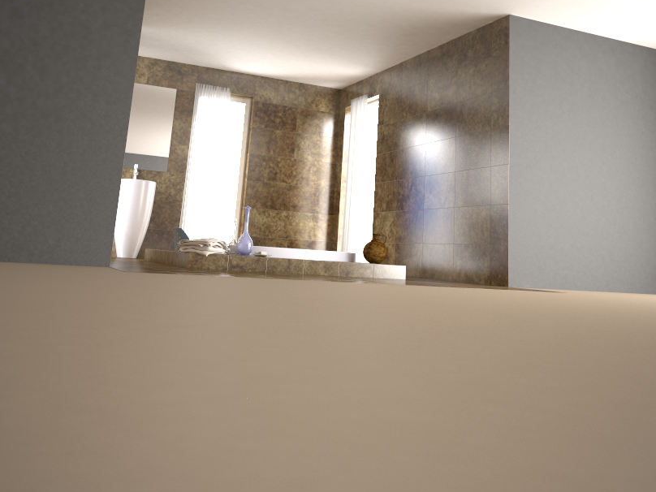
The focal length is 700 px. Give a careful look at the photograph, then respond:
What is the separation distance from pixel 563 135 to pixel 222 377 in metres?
6.18

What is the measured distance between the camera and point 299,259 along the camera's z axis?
6.17 metres

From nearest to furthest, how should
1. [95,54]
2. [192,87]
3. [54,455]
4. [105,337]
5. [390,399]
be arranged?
[54,455] → [390,399] → [105,337] → [95,54] → [192,87]

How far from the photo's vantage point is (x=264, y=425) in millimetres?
731

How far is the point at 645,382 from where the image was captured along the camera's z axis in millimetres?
1169

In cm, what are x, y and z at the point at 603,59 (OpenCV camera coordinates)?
(277, -184, 679)

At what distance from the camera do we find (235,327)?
5.26 ft

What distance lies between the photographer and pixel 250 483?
56 centimetres

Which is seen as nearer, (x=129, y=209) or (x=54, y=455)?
(x=54, y=455)

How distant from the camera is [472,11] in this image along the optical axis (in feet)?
20.7

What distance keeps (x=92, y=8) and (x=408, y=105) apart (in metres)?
4.13

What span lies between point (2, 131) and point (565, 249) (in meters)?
4.80

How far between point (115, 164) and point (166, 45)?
12.2 ft

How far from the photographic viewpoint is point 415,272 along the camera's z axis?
7.74m

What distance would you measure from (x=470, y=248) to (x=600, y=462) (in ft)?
20.5

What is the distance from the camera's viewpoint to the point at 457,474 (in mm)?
611

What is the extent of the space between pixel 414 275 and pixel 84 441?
720 cm

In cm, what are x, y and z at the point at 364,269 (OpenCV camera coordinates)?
(33, 19, 642)

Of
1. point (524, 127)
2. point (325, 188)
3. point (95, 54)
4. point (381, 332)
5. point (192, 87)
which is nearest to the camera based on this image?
point (381, 332)

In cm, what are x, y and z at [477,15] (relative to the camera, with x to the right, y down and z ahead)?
(144, -217, 642)

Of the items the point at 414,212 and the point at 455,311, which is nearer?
the point at 455,311

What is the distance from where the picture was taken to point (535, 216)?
253 inches

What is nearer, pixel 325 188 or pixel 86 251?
pixel 86 251
